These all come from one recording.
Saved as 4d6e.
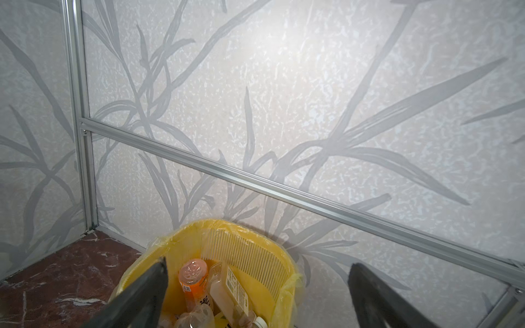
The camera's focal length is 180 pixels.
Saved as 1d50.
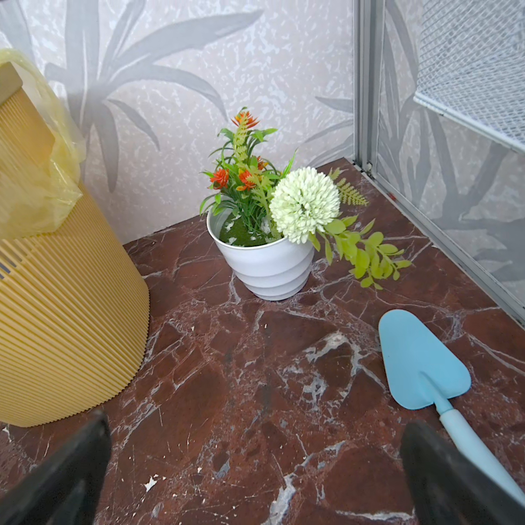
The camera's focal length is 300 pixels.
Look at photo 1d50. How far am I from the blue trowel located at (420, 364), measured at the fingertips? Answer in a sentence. The Euclidean distance from the gripper fingertips to the blue trowel located at (420, 364) is 26.6 centimeters.
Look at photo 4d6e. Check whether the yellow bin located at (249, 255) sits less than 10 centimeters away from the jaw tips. no
